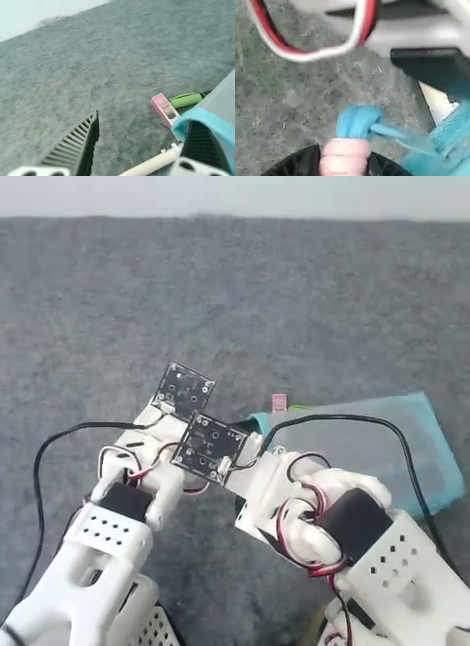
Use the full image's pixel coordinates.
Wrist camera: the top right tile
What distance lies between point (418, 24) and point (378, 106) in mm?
133

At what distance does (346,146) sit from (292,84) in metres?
0.101

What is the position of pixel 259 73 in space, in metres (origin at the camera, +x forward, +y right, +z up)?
(0.225, -0.051, 0.008)

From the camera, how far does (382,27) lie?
0.363 feet

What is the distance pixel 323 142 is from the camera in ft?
0.747

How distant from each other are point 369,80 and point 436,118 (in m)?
0.045

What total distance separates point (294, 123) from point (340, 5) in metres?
0.138

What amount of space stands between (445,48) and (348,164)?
0.050m

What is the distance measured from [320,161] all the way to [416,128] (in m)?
0.114

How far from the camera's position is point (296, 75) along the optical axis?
0.748ft

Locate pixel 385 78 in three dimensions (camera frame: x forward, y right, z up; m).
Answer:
(0.236, 0.019, 0.005)

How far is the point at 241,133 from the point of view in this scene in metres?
0.222

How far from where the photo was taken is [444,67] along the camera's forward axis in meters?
0.111

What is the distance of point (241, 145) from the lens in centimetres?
22.1

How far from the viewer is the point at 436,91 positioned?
235 millimetres

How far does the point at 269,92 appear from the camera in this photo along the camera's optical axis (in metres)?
0.225

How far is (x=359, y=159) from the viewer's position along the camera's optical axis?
0.132 metres

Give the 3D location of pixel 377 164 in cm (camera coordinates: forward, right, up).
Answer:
(13.0, 0.8, -2.5)
